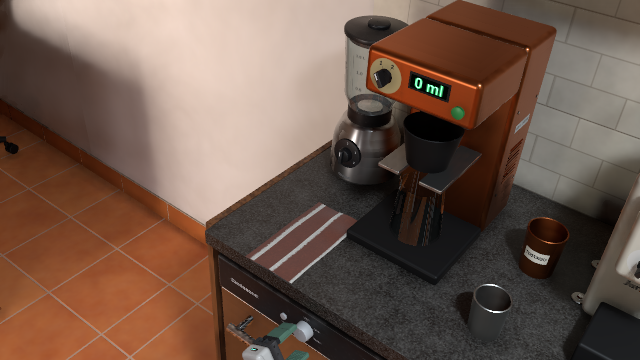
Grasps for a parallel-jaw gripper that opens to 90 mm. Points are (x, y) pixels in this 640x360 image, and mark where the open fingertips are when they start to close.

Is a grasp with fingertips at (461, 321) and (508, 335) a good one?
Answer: No

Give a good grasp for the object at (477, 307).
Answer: [[462, 308], [509, 327]]

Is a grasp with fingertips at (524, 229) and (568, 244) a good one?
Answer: Yes

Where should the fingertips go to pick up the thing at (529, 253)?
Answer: [[521, 234], [567, 249]]

